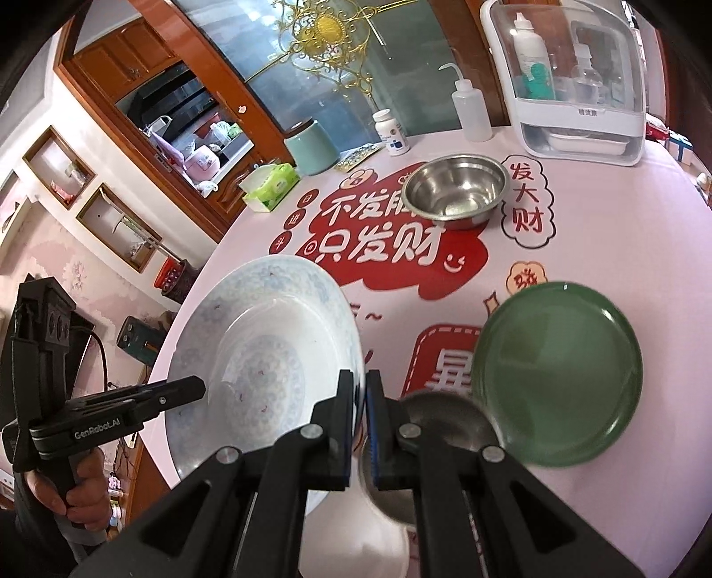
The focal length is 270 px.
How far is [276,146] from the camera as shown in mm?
717

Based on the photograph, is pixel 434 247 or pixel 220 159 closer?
pixel 434 247

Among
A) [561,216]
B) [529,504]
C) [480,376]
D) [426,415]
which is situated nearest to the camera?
[529,504]

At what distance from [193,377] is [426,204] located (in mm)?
355

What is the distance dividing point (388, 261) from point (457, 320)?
13.4 centimetres

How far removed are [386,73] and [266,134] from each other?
0.422 meters

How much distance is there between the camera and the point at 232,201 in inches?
56.24

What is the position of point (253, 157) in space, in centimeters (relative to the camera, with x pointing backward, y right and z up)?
(-149.7, -68.0, 97.8)

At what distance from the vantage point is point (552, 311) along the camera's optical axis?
0.216 meters

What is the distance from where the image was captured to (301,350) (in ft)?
0.522

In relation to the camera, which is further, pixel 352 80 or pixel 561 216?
pixel 352 80

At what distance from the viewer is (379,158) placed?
1.775ft

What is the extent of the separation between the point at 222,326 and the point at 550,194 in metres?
0.435

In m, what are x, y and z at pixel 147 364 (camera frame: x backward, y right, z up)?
(-1.279, -1.290, -0.358)

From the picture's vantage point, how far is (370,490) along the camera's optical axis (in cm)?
17.6

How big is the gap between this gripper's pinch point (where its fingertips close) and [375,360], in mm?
172

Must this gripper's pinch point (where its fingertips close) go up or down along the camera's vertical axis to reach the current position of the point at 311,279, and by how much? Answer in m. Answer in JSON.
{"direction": "up", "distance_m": 0.052}

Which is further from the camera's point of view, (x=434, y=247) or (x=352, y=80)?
(x=352, y=80)

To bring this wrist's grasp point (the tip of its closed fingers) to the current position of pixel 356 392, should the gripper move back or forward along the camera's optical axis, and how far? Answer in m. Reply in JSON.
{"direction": "back", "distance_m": 0.020}

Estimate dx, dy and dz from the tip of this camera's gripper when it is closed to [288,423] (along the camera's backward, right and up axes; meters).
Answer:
(-0.018, -0.042, -0.033)

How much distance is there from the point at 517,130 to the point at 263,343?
1.543ft

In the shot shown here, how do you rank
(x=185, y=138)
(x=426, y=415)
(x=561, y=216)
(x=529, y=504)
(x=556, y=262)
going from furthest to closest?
1. (x=185, y=138)
2. (x=561, y=216)
3. (x=556, y=262)
4. (x=426, y=415)
5. (x=529, y=504)

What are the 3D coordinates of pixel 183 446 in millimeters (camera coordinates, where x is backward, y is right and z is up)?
(-154, -131, -106)

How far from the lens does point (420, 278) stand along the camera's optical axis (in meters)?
0.328

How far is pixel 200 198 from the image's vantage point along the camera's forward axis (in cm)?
119.3

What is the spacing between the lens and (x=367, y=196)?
1.560 ft

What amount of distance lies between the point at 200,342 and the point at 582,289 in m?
0.355
